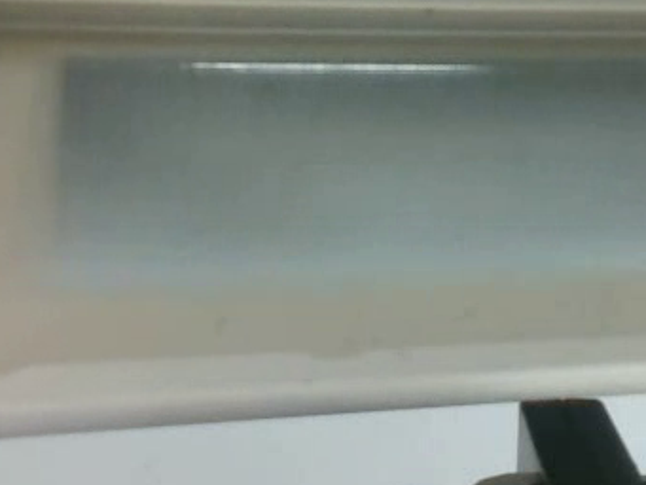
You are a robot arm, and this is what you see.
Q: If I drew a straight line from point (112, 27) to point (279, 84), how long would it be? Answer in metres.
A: 0.067 meters
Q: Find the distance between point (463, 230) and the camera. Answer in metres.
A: 0.422 meters
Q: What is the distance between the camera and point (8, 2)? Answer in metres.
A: 0.368 meters
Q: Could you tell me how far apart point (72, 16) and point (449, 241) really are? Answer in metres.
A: 0.153 meters
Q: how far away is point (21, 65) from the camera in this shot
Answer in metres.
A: 0.394 meters
